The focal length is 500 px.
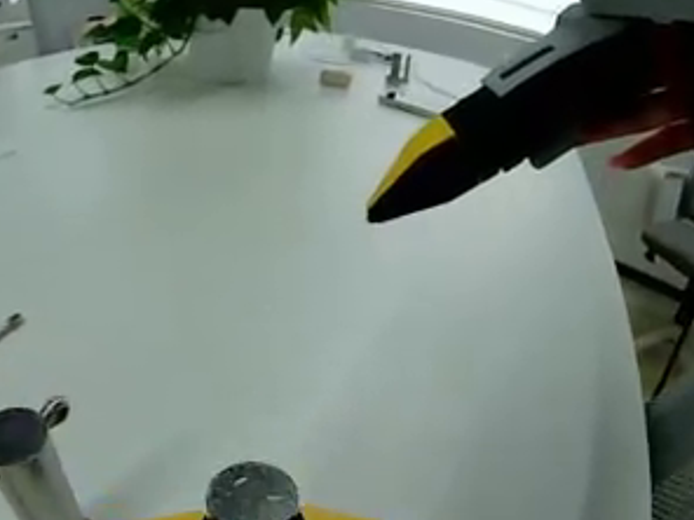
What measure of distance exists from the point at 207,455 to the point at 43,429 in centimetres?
8.7

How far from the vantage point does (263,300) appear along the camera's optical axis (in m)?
0.27

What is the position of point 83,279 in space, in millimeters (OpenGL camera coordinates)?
(-149, -10, -257)

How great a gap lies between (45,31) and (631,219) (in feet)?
8.34

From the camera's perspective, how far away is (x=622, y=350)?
11.50 inches

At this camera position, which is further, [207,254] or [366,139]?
[366,139]

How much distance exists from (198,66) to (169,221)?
48.0 centimetres

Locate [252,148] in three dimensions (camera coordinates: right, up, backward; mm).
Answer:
(-92, 113, -487)

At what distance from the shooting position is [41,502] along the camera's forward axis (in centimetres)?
9.9

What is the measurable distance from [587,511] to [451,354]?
110mm

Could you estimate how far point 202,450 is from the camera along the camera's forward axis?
178mm

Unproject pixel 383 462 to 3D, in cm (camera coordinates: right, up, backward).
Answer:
(1.7, -8.1, -19.0)

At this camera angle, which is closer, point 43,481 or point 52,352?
point 43,481

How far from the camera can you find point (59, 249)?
0.28 metres

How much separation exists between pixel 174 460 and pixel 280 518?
0.10m

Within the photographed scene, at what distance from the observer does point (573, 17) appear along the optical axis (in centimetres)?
17.8

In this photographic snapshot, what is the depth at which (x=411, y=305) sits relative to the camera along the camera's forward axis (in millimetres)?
290

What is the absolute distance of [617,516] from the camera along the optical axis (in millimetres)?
180

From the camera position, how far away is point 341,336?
0.837 feet

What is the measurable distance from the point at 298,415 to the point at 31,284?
6.81 inches

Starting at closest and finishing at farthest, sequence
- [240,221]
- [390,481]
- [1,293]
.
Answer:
[390,481]
[1,293]
[240,221]

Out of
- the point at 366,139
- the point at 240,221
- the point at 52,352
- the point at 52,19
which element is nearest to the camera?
the point at 52,352

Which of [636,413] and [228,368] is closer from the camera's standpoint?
[228,368]
